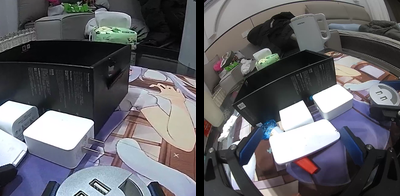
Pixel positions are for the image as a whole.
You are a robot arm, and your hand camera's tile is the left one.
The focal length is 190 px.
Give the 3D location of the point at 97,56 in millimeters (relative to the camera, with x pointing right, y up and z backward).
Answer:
(-1, 61, -275)

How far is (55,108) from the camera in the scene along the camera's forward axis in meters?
0.19

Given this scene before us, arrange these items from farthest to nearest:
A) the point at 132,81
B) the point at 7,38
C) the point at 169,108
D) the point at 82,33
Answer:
the point at 7,38 → the point at 82,33 → the point at 132,81 → the point at 169,108

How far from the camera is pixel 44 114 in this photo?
0.615 feet

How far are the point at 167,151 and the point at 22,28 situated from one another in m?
1.67

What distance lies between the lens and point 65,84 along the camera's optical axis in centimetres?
17.3

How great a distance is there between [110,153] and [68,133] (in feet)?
0.14

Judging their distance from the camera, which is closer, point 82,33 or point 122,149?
point 122,149

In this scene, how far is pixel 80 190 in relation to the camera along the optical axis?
0.10 metres

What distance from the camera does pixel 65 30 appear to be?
1001mm

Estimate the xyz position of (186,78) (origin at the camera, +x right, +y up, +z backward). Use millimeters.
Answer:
(175, 46, -351)

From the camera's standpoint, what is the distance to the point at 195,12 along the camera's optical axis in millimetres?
386

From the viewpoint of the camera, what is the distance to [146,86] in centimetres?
30.4

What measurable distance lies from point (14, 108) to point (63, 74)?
0.240 feet

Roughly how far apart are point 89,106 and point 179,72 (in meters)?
0.29

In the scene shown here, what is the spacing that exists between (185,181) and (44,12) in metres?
1.64

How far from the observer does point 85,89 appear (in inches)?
6.55

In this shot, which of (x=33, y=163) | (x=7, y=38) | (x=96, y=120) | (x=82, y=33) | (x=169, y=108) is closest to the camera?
(x=33, y=163)

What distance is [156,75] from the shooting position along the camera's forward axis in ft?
1.16

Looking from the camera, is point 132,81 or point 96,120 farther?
point 132,81

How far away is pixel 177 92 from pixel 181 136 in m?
0.12

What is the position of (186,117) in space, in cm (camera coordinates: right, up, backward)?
(11.4, -2.1, -22.4)
